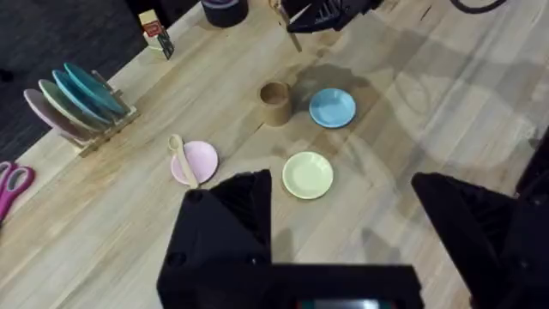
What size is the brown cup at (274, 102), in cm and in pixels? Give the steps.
Physical span ≈ 7.4 cm
Edge pixels: (273, 81), (277, 125)
Apparent span = √((277 - 273)² + (125 - 81)²) = 44 px
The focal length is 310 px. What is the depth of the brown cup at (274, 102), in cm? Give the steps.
Depth = focal length · physical span / apparent span = 310 · 7.4 / 44 = 52.1 cm
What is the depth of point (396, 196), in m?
0.479
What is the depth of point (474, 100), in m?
0.534
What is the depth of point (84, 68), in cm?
178.9
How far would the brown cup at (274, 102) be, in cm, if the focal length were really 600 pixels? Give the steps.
Depth = focal length · physical span / apparent span = 600 · 7.4 / 44 = 100.9 cm
